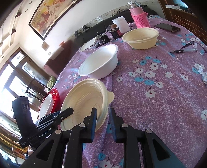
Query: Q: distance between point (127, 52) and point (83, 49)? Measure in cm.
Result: 49.1
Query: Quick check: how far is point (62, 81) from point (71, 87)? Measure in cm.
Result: 16.6
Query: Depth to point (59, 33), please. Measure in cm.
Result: 154.7
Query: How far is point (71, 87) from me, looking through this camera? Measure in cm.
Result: 33.0
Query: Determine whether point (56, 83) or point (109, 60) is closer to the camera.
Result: point (109, 60)
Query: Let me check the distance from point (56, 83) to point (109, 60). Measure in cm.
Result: 44.2
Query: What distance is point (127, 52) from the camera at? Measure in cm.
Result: 26.8
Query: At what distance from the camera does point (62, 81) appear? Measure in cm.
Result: 44.4
